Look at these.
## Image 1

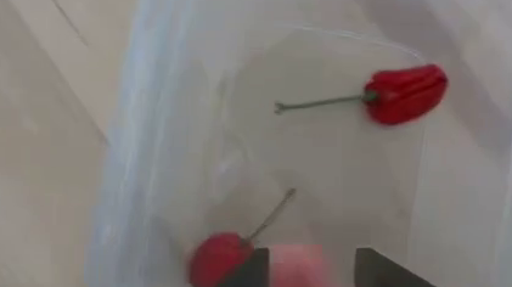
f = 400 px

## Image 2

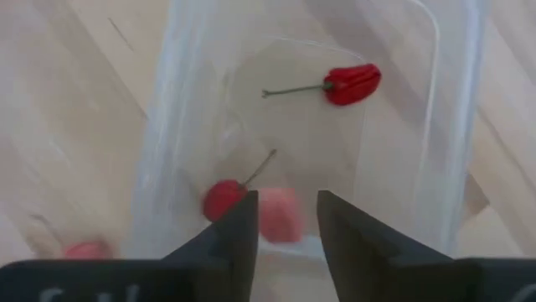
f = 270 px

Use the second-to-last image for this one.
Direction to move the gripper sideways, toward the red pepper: right.
